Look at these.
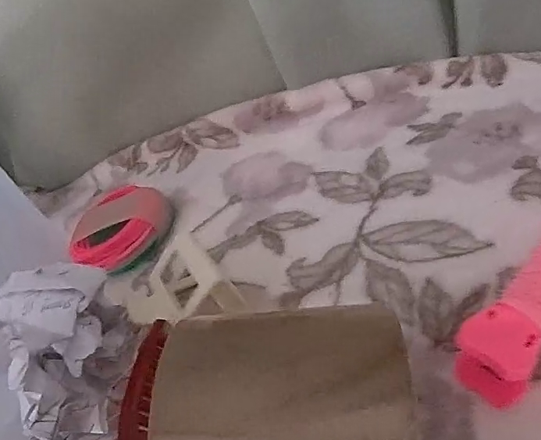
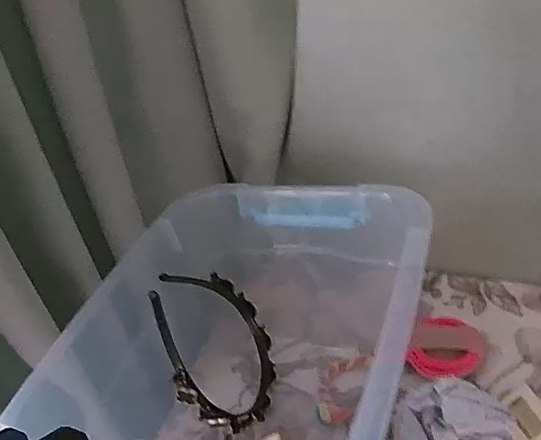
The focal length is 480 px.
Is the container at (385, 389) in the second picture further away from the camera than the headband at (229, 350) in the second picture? no
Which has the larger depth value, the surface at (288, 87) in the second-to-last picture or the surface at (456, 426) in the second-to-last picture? The surface at (288, 87) in the second-to-last picture, by depth.
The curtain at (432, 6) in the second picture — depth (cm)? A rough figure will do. Approximately 30 cm.
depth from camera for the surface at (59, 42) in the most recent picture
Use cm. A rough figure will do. Roughly 32 cm.
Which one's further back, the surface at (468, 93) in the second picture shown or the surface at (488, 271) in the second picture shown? The more distant is the surface at (488, 271) in the second picture shown.
